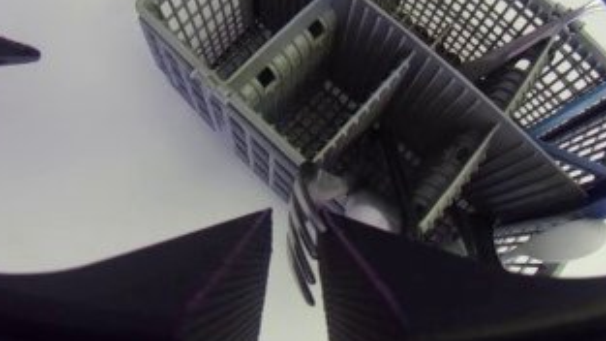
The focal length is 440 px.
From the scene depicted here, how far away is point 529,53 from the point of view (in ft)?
0.68

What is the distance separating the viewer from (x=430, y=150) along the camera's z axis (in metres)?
0.23

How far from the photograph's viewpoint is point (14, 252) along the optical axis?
0.27 m

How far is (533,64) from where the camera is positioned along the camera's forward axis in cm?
20.1

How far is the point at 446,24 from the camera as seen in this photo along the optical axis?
0.26 m

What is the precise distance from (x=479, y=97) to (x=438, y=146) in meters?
0.05

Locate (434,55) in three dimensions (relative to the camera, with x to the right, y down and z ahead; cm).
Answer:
(5.8, -4.9, 18.3)

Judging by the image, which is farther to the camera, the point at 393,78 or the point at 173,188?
the point at 173,188

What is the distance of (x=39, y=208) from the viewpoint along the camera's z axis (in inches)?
10.93

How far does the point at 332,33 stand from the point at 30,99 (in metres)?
0.24

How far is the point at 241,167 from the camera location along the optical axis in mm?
287

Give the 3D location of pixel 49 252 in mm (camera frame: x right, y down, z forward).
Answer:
(-177, 64, 272)

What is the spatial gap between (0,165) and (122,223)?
0.382 feet

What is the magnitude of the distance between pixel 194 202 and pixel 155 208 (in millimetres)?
27

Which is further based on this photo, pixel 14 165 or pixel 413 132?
pixel 14 165

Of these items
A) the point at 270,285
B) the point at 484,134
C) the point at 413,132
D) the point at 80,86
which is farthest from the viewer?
the point at 80,86

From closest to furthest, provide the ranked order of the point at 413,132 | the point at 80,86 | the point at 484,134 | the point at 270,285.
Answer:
1. the point at 484,134
2. the point at 413,132
3. the point at 270,285
4. the point at 80,86

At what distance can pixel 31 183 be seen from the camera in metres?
0.28

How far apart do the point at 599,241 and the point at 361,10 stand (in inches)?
6.17

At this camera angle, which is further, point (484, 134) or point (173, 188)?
point (173, 188)

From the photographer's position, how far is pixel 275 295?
0.893 feet

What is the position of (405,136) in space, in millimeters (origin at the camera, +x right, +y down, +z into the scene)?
(57, -18, 241)

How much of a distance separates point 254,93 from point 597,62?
0.589ft
